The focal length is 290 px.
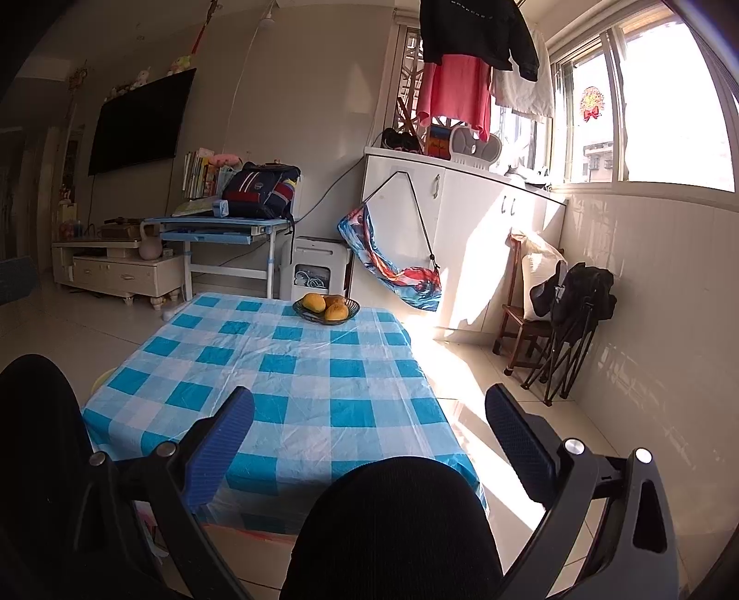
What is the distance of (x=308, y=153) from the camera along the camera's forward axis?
1474 mm

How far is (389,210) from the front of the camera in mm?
1358

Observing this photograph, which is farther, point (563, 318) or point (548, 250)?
point (548, 250)

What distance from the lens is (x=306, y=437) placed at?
0.287 meters

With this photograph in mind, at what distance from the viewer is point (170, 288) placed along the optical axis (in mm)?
1466

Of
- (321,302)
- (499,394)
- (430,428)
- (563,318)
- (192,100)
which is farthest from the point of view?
(192,100)

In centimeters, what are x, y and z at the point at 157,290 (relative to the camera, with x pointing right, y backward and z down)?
(-127.3, -135.3, -11.7)

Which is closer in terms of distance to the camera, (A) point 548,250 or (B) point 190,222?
(B) point 190,222

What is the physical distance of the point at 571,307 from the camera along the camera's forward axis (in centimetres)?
97.5

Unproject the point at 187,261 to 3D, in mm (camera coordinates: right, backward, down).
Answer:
(-1119, -1466, -298)

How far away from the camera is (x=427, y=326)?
1.577m

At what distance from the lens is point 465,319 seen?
1.563 meters

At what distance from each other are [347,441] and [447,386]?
0.995 metres

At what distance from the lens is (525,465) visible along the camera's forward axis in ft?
0.234

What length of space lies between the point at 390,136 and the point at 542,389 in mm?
1657

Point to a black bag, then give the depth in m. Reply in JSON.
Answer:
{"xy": [568, 300], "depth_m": 0.984}

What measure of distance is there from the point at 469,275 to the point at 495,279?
0.168 meters

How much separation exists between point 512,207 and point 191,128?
2108mm
